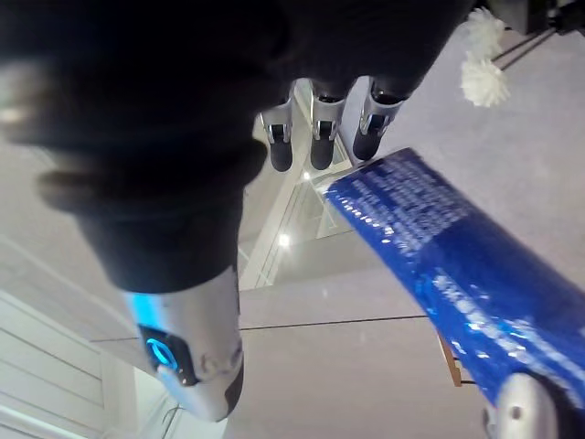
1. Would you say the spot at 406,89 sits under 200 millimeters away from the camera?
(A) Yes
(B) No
(A)
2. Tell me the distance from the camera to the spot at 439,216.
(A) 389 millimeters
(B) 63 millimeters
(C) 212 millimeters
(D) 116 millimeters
(D)
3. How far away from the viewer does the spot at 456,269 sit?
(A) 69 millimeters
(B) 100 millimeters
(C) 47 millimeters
(B)
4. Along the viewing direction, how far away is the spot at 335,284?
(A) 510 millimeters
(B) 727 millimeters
(B)
